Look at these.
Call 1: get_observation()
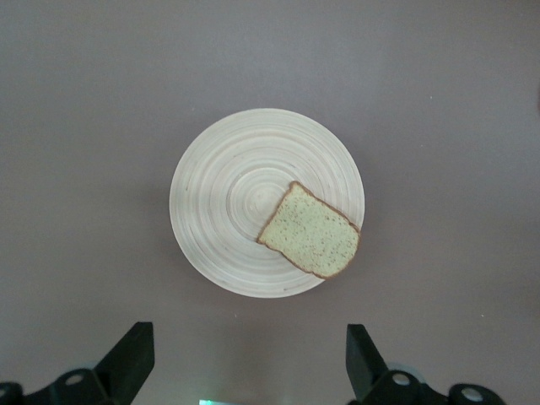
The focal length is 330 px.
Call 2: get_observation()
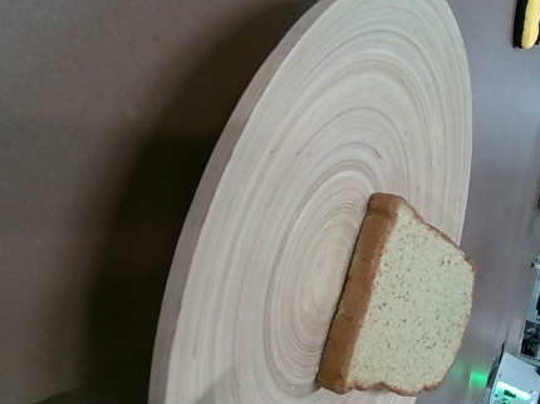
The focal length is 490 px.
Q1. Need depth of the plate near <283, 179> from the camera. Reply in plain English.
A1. About 19.4 cm.

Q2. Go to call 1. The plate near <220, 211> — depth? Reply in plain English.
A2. It's 52.8 cm away.

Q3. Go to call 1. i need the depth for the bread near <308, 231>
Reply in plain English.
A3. The camera is 51.0 cm from the bread near <308, 231>.

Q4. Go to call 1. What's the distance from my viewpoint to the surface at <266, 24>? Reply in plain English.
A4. 48.0 cm or so.

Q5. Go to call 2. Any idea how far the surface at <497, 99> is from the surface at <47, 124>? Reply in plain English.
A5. 57.8 cm

